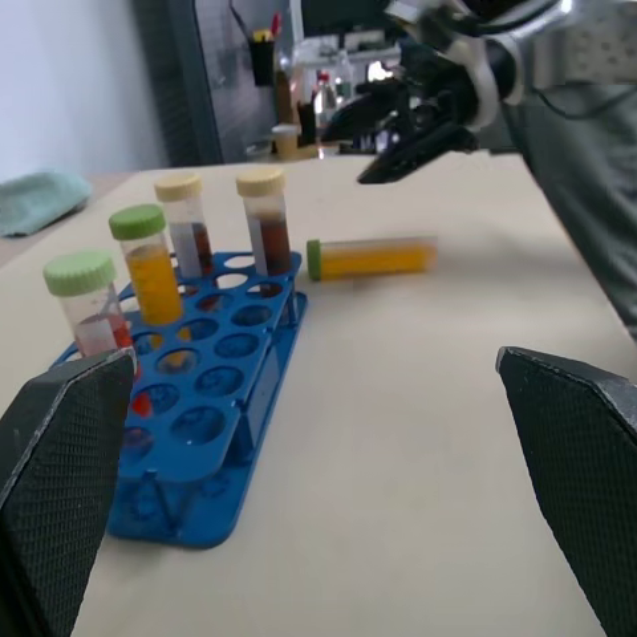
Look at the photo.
Q: Is it accurate to tell a viewer of this photo that the pale green cap near (80, 272) sits on the right side of the yellow test tube near (349, 259)?
A: no
Q: Suppose the image is mirrored across its horizontal midline. Is the pale green cap near (80, 272) then left or right of centre?
A: left
